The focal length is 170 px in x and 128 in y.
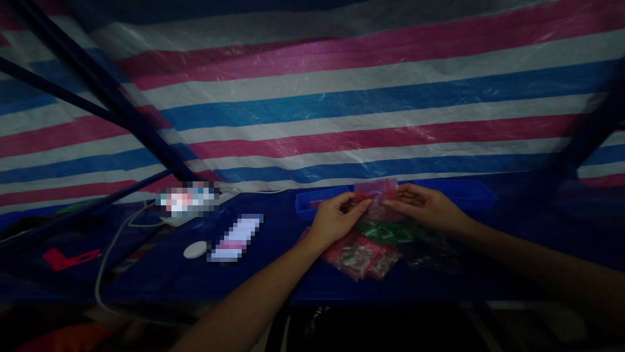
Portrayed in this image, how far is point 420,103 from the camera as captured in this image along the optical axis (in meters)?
0.46

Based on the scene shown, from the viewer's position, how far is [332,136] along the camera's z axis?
1.689 feet

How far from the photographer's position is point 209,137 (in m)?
0.55

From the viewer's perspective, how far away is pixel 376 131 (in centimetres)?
50.5

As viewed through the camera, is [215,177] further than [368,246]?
Yes

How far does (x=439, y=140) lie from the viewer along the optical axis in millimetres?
505

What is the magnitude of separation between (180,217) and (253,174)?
26.6cm

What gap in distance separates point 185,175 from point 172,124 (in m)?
0.21

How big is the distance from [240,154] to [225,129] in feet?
0.34

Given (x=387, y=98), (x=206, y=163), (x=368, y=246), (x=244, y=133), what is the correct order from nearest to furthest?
(x=368, y=246) → (x=387, y=98) → (x=244, y=133) → (x=206, y=163)

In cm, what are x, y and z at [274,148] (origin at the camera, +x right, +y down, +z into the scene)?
(-10.9, -10.8, 52.7)

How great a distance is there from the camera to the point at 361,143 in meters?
0.53

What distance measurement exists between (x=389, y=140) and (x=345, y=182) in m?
0.22

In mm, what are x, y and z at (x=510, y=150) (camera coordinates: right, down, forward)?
(586, -100, 477)

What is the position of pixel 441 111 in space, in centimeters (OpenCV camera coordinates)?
(35.3, -23.3, 46.4)

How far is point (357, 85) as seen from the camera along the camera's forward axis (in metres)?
0.45

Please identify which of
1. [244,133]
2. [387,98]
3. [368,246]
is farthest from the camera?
[244,133]

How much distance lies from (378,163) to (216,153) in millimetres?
540

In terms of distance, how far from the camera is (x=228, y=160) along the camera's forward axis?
0.63 m

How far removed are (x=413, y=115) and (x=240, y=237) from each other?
62.8 centimetres

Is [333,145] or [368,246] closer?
[368,246]

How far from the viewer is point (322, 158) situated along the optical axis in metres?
0.56

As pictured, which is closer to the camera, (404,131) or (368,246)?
(368,246)
